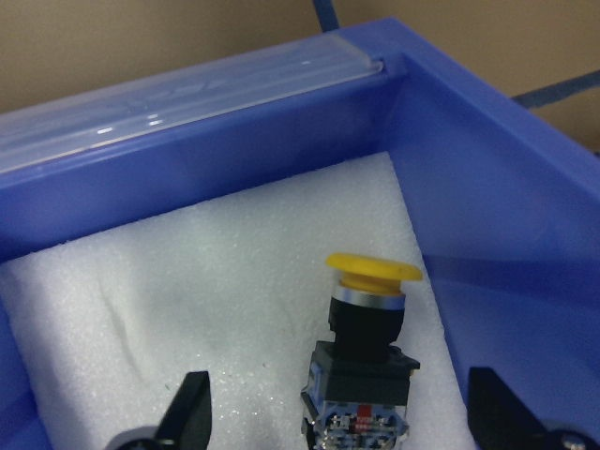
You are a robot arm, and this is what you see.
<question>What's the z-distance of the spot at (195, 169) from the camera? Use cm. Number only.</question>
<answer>16.6</answer>
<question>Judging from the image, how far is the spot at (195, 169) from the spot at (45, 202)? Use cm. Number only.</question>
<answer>5.3</answer>
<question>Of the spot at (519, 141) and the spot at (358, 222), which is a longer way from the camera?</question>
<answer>spot at (358, 222)</answer>
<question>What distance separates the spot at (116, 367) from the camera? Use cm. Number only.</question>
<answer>17.5</answer>
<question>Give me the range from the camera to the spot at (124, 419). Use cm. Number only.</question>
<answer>17.4</answer>
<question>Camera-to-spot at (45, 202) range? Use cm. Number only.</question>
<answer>15.3</answer>
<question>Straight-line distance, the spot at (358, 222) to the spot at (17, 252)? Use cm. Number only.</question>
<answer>14.1</answer>
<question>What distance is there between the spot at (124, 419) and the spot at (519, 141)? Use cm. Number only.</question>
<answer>17.4</answer>
